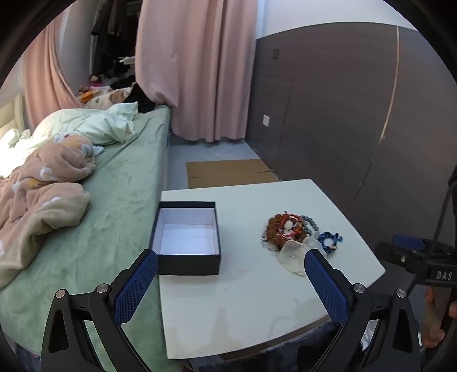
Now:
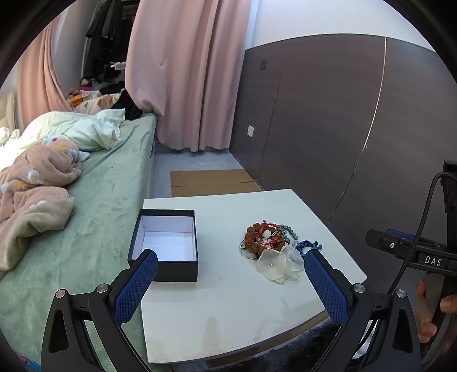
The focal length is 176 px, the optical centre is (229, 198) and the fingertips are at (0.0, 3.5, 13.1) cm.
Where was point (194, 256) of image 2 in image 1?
[216, 248]
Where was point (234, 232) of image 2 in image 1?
[255, 224]
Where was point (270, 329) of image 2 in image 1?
[283, 326]
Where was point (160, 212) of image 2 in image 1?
[180, 204]
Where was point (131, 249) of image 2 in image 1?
[151, 243]
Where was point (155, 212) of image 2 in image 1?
[175, 204]
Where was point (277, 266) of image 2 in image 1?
[299, 259]
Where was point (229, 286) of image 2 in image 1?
[251, 278]
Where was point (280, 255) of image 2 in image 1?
[302, 247]
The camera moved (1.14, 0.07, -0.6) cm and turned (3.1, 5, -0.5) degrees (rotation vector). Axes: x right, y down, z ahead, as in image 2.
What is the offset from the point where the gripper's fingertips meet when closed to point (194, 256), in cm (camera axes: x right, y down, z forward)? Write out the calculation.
In image 1: (216, 248)
Lens distortion: small
Corrected for the turn = (216, 248) rotated by (-3.1, -5, 0.5) degrees = (200, 259)
Shift in x = 200 - 194 = 6 px, too small to triangulate
Depth: about 25.1 cm
Right of the camera: about -5.3 cm
Down from the camera: about 8.7 cm
Offset = (right, down, depth) - fingertips = (-5.3, 8.7, 25.1) - (0.0, 3.5, 13.1) = (-5.3, 5.2, 12.0) cm
Is that point where the fingertips would close? no
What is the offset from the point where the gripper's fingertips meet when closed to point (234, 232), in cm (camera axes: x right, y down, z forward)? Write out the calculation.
In image 1: (255, 224)
Lens distortion: small
Corrected for the turn = (255, 224) rotated by (-3.1, -5, 0.5) degrees = (239, 234)
Shift in x = 239 - 234 = 5 px, too small to triangulate
Depth: about 36.5 cm
Right of the camera = (x - centre x) * depth / focal length = (234 - 229) * 36.5 / 176 = 1.0 cm
Down from the camera = (y - centre y) * depth / focal length = (232 - 198) * 36.5 / 176 = 7.1 cm
Offset = (right, down, depth) - fingertips = (1.0, 7.1, 36.5) - (0.0, 3.5, 13.1) = (1.0, 3.6, 23.4) cm
Is that point where the fingertips would close? no
